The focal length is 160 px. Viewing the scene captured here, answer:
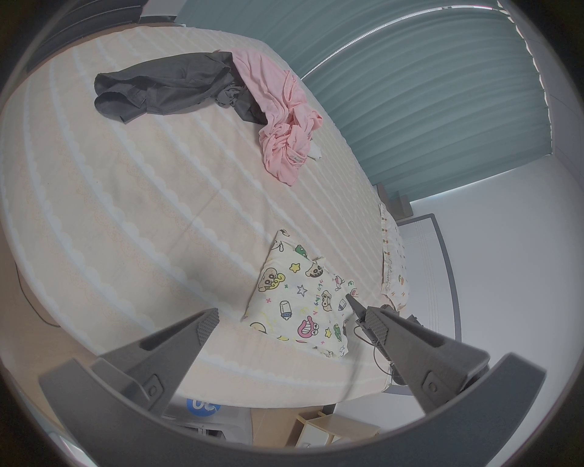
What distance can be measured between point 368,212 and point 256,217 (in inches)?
32.30

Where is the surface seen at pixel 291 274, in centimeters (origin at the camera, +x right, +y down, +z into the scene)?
(0.0, 7.5, 28.7)

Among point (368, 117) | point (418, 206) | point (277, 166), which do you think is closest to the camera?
point (277, 166)

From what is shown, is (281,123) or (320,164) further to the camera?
(320,164)

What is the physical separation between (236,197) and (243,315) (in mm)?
210

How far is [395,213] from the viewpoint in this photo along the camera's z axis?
1.503m

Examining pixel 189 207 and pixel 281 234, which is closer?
pixel 189 207

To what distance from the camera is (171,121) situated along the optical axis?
0.209 metres

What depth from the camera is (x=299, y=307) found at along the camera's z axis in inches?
10.76

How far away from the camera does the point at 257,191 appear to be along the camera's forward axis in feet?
1.070

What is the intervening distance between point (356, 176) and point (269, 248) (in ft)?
2.937

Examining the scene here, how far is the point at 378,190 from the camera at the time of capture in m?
1.561

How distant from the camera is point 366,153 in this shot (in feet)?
4.428

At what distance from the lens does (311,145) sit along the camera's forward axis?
52.5cm

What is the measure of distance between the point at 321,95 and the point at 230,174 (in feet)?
4.500

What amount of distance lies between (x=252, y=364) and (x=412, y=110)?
1.781 meters

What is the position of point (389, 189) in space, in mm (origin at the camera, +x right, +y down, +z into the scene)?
(1103, -497, 1564)

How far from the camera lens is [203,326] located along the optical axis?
77 mm

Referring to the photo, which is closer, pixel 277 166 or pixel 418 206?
pixel 277 166

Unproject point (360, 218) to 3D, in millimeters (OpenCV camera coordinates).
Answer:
(355, -80, 768)

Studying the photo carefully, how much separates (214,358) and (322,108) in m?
1.337

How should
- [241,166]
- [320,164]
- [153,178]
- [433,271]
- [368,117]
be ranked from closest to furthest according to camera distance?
[153,178] < [241,166] < [320,164] < [433,271] < [368,117]

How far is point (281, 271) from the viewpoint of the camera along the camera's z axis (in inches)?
10.87
